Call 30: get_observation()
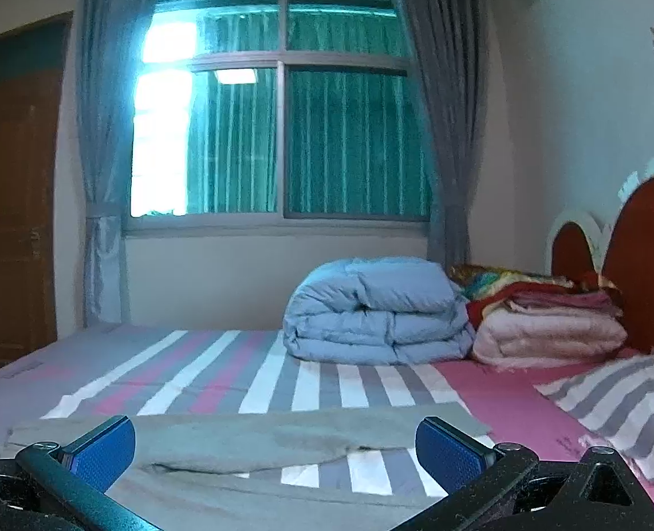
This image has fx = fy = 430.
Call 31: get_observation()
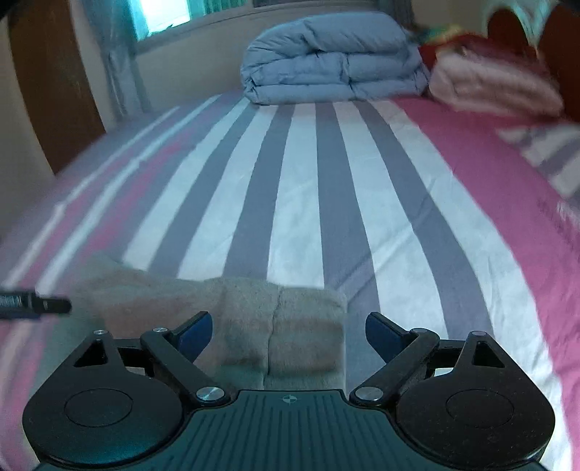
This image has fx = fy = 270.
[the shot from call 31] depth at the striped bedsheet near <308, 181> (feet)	1
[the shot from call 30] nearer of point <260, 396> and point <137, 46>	point <260, 396>
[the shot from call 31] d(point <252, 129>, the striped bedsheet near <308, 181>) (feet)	1
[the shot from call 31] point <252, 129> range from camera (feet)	2
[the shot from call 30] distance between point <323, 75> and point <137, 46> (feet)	3
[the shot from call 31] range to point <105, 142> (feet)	3
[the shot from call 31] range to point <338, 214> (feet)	1
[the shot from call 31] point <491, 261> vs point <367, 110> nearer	point <491, 261>
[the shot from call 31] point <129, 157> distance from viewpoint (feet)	2
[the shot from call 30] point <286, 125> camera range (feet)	7
